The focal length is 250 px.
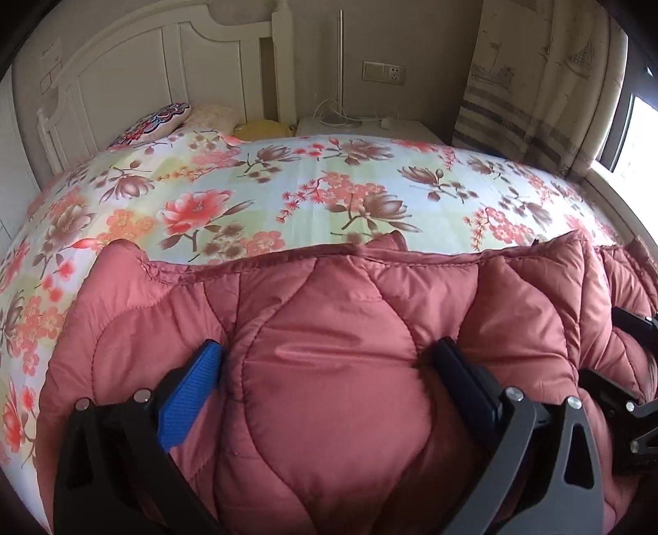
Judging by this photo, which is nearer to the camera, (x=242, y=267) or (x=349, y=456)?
(x=349, y=456)

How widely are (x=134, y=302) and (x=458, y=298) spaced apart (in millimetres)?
181

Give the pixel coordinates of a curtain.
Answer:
[535, 82]

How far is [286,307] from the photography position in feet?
0.365

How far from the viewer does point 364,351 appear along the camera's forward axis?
0.324 ft

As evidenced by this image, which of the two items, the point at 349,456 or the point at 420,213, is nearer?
the point at 349,456

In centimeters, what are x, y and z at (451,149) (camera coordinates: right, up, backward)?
(20.9, 20.5, -35.8)

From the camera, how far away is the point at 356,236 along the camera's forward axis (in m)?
0.210

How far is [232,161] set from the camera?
1.010 ft

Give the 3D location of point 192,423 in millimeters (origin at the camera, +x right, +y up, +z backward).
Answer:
(-52, -59, -75)

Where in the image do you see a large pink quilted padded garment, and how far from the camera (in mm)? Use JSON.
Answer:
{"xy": [329, 329], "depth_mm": 103}

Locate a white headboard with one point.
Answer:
[144,74]

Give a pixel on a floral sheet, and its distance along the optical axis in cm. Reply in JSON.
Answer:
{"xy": [288, 194], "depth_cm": 25.0}

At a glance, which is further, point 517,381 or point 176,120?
point 176,120

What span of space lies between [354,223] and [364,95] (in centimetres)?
92.9

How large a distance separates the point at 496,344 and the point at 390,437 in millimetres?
66

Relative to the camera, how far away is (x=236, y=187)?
0.263 metres

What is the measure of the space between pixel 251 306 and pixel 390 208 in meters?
0.173

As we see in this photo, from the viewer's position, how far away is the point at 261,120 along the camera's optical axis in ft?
2.810

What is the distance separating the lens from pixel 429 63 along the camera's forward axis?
72.4 cm

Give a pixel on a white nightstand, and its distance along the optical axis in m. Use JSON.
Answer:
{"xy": [370, 128], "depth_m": 0.802}

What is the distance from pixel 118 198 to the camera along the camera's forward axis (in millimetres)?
206
